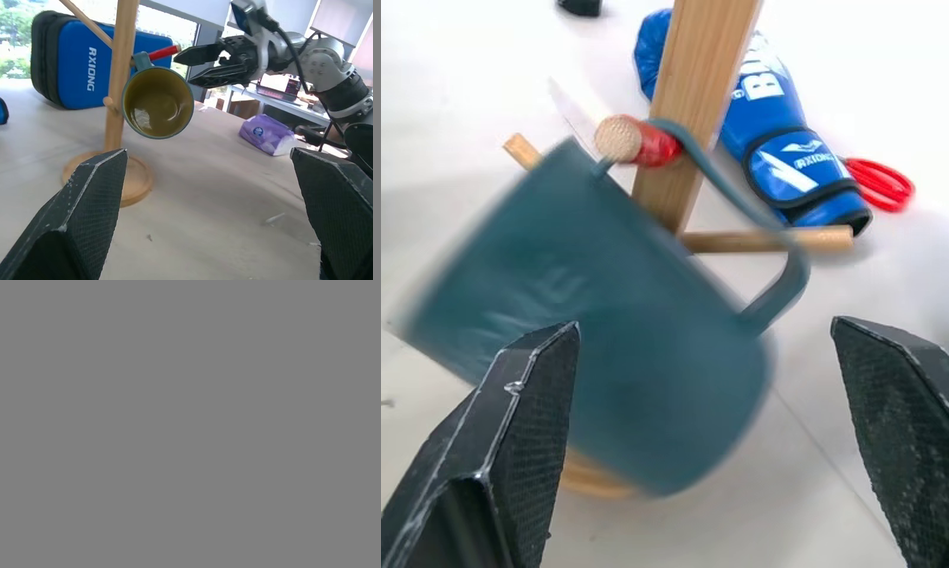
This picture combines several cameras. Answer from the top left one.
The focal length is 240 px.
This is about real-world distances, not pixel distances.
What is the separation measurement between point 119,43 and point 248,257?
262 millimetres

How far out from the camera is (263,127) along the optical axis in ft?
1.78

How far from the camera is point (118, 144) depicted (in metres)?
0.30

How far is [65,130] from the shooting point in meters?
0.41

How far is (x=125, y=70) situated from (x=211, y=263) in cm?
21.9

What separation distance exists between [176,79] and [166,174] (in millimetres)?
152

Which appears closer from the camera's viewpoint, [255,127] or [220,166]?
[220,166]

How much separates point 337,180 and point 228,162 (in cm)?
38.4

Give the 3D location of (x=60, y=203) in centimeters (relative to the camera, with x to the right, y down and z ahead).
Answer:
(-3.2, 1.6, 6.1)

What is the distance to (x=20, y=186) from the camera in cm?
26.9

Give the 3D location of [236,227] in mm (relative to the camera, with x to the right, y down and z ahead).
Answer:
(62, 109, 292)

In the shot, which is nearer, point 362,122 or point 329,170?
point 329,170

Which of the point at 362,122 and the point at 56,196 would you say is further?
the point at 362,122

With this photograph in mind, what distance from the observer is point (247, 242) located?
27.3cm

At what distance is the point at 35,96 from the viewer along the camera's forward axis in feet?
1.66

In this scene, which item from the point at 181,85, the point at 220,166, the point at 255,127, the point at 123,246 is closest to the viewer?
the point at 123,246

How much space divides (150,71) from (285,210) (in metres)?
0.27

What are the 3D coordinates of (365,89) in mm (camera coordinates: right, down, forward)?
(253, -72, 331)

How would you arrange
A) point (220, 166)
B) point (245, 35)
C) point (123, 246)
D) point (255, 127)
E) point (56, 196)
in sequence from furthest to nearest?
point (255, 127)
point (220, 166)
point (245, 35)
point (123, 246)
point (56, 196)

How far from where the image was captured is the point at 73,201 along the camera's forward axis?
6.1 centimetres

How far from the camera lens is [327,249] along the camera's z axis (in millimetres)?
74

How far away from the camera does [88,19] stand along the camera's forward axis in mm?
254
